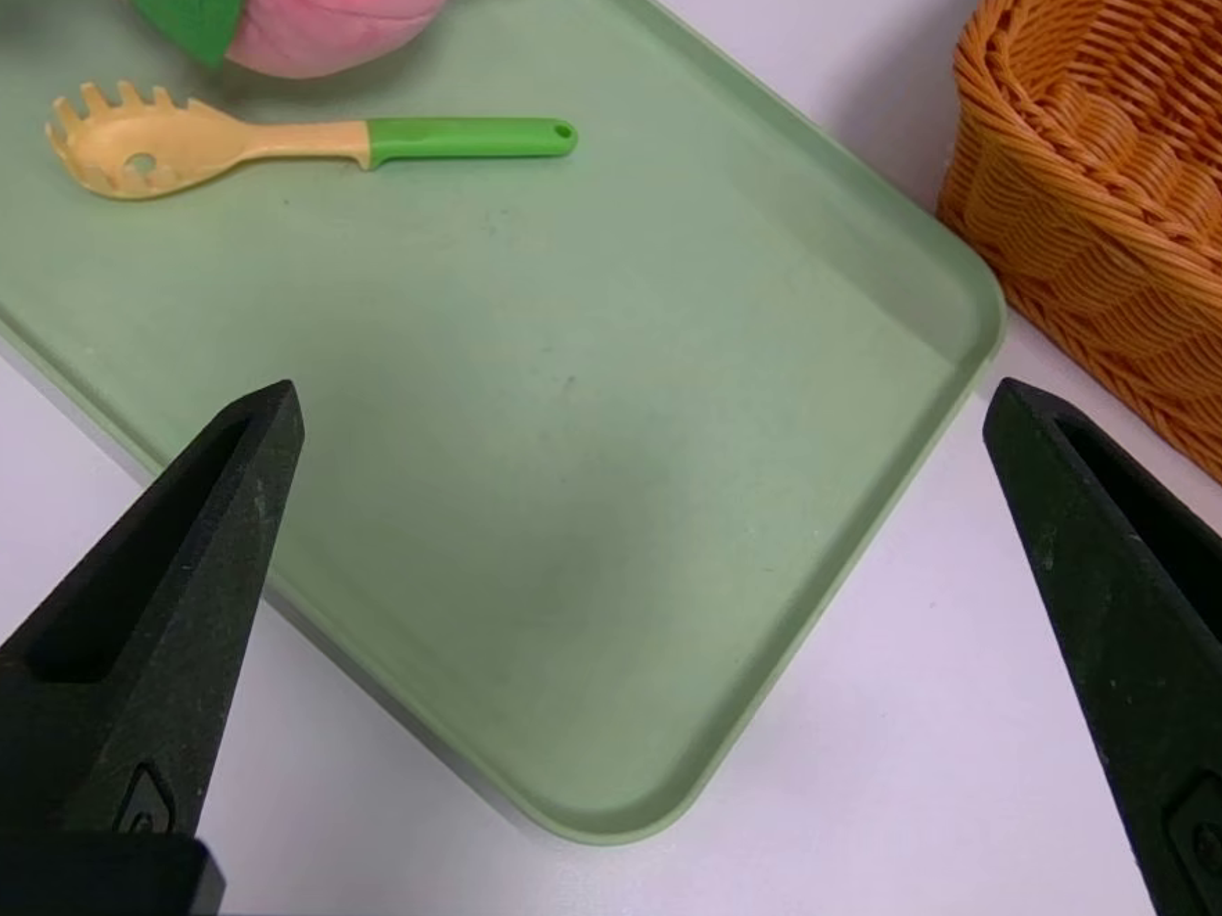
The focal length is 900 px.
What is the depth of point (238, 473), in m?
0.095
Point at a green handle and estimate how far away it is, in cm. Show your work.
Position in the image: (417, 135)
Edges: (370, 142), (576, 132)
Span in pixels = √((576 - 370)² + (142 - 132)²) = 206 px
True span ≈ 7.6 cm
Distance from the camera = focal length × true span / span in pixels = 900 × 7.6 / 206 = 33.2 cm
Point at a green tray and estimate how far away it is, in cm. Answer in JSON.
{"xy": [632, 347], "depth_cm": 31.3}
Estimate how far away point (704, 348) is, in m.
0.319
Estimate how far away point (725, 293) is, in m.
0.330
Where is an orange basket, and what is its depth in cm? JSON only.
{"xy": [1193, 187], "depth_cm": 39.2}
